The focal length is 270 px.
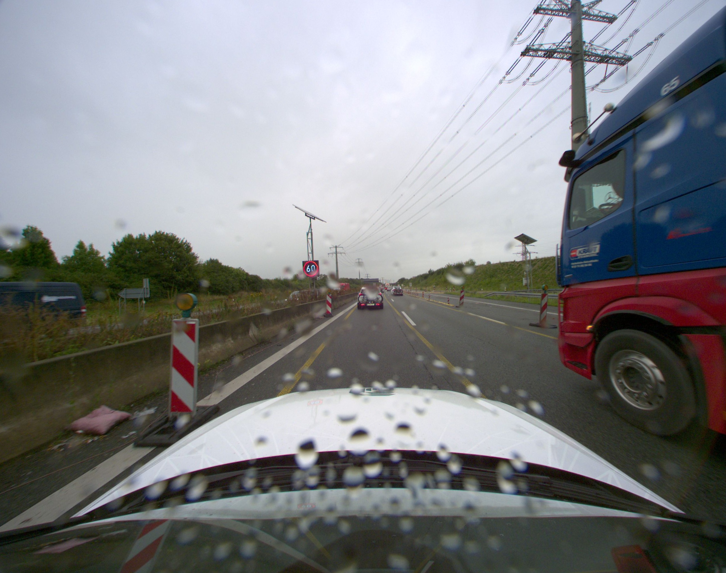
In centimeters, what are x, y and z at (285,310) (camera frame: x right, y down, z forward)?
(-304, 92, 996)

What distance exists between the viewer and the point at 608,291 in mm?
3170

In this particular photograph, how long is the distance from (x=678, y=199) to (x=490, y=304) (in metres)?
19.6

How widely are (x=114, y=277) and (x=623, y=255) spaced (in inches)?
2104

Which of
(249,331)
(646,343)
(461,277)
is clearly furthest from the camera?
(461,277)

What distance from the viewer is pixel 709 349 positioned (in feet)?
7.39

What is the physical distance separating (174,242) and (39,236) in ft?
50.2

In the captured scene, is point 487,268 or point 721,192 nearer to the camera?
point 721,192

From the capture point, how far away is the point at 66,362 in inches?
119

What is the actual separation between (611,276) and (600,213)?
30.4 inches

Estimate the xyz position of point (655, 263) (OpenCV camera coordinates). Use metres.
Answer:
(2.80, -0.20, 2.64)

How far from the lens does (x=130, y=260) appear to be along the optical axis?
42.2 meters

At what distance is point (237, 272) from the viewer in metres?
61.6

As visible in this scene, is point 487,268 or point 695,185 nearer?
point 695,185

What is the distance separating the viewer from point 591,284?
11.6 ft

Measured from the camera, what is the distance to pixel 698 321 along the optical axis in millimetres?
2304

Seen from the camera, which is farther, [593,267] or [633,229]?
[593,267]

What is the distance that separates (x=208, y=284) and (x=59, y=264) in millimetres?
19022

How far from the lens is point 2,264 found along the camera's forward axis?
30.9 m

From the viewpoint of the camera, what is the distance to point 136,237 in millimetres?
43777

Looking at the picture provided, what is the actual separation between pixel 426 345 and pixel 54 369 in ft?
20.8

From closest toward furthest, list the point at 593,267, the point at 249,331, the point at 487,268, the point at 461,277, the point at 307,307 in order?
the point at 593,267 < the point at 249,331 < the point at 307,307 < the point at 487,268 < the point at 461,277

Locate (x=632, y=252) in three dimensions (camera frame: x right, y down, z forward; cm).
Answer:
(280, -34, 288)
